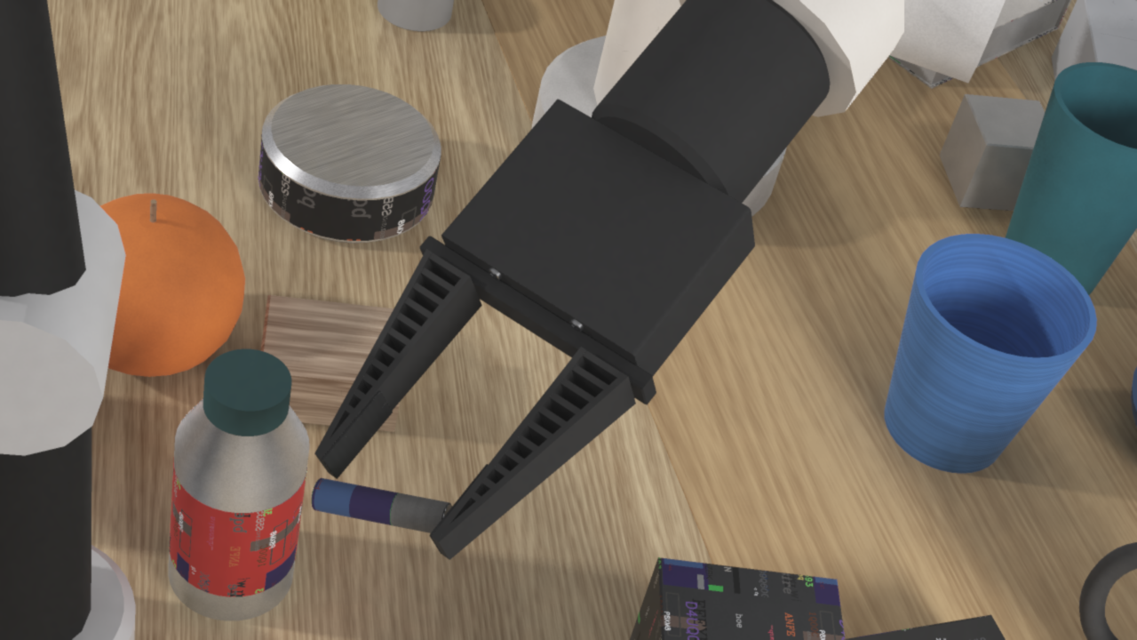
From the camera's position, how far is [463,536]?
556mm

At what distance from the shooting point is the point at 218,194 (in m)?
0.852

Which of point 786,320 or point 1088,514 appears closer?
point 1088,514

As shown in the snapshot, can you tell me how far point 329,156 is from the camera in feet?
2.730

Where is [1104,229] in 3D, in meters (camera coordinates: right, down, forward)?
(0.260, -0.044, 0.869)

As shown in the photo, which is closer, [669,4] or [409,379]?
[409,379]

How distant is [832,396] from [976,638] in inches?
6.31

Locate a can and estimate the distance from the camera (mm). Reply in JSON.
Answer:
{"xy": [348, 163], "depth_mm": 831}

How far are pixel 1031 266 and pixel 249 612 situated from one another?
0.375m

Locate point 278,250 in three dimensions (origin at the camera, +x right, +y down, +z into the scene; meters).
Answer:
(-0.135, -0.032, 0.832)

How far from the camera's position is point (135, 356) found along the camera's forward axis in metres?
0.724

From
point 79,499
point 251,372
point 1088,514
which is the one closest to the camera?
point 79,499

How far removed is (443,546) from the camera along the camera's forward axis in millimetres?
551

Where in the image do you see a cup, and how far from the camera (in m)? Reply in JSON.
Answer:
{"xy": [966, 380], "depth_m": 0.759}

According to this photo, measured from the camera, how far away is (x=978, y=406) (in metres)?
0.768

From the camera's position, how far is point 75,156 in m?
0.853

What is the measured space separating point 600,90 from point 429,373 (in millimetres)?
188

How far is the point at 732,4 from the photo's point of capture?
0.595 metres
